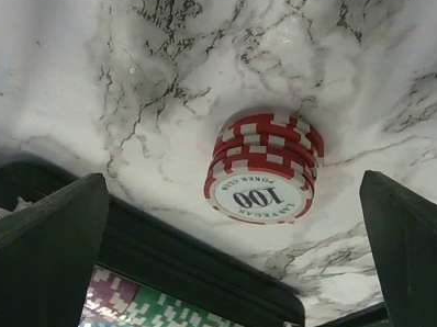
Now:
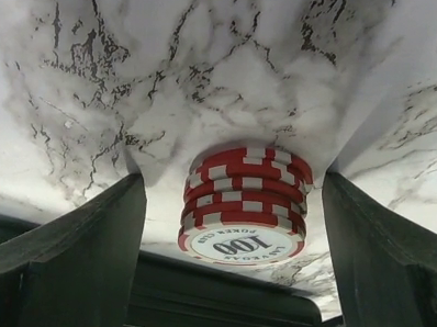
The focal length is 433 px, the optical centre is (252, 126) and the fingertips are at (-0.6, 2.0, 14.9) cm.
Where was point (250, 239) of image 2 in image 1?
[267, 191]
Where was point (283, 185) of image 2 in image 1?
[301, 148]
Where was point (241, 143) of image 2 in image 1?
[270, 109]
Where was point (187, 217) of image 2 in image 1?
[216, 165]
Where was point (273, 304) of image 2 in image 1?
[264, 292]
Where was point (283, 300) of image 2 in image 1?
[273, 290]
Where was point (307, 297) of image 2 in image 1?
[295, 295]
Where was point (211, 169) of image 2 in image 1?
[243, 126]
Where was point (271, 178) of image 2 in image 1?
[292, 140]
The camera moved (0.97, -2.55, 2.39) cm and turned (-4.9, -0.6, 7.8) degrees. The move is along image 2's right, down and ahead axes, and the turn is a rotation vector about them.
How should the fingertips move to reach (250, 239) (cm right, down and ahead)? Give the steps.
Match in image 1: (267, 191)
Lens distortion: small
With the camera's turn undone = (267, 191) rotated by (4.9, 0.6, -7.8) degrees = (277, 151)
Shift in y = 151 - 239 = -88 px
Pixels from centre = 151 - 126 = 25 px
Depth = (focal length * move down - pixels from centre * move ahead) / shift = (433 * (-2.55) - 25 * 2.39) / (-88) = (-1104.15 - 59.75) / (-88) = -1163.9 / (-88) = 13.2 cm
Right of the camera = (x - centre x) * depth / focal length = (250 - 252) * 13.2 / 433 = -0.1 cm
Down from the camera = (y - centre y) * depth / focal length = (239 - 126) * 13.2 / 433 = 3.4 cm
From the fingertips = (right, down, depth) - fingertips = (-0.1, 3.4, 13.2) - (-0.6, 2.0, 14.9) = (0.5, 1.4, -1.7) cm
Between the fingers? yes
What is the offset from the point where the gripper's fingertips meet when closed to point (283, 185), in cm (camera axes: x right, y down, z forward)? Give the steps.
Match in image 1: (301, 148)
Lens distortion: small
With the camera's turn undone = (301, 148) rotated by (4.9, 0.6, -7.8) degrees = (306, 104)
Shift in y = 104 - 185 = -81 px
Pixels from centre = 104 - 126 = -22 px
Depth = (focal length * move down - pixels from centre * move ahead) / shift = (433 * (-2.55) - (-22) * 2.39) / (-81) = (-1104.15 - (-52.58)) / (-81) = -1051.57 / (-81) = 13.0 cm
Right of the camera = (x - centre x) * depth / focal length = (283 - 252) * 13.0 / 433 = 0.9 cm
Down from the camera = (y - centre y) * depth / focal length = (185 - 126) * 13.0 / 433 = 1.8 cm
From the fingertips = (right, down, depth) - fingertips = (0.9, 1.8, 13.0) - (-0.6, 2.0, 14.9) = (1.5, -0.2, -1.9) cm
Between the fingers? maybe
